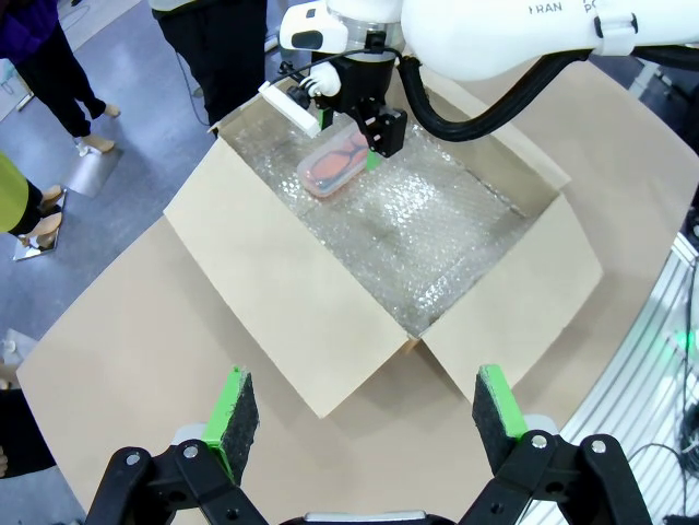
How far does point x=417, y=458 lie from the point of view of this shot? The depth is 0.424 m.
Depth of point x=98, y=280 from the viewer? Estimated at 0.521 m.
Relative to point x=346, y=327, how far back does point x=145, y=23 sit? Looks like 1.785 m.
